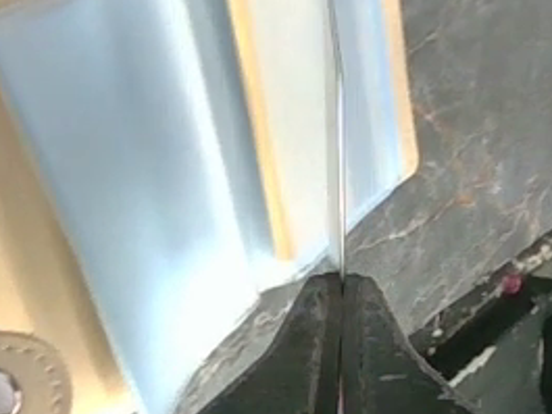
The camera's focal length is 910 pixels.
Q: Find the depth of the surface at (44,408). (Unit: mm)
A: Roughly 147 millimeters.
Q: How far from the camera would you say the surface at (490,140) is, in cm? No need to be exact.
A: I'd say 35 centimeters.
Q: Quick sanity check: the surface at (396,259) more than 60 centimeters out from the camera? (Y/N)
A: N.
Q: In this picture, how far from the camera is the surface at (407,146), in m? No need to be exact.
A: It's about 0.29 meters away.
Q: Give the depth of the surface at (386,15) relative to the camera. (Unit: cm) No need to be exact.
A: Somewhere near 26 centimeters.
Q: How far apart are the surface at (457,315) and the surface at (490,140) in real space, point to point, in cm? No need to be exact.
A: Roughly 7 centimeters in a straight line.
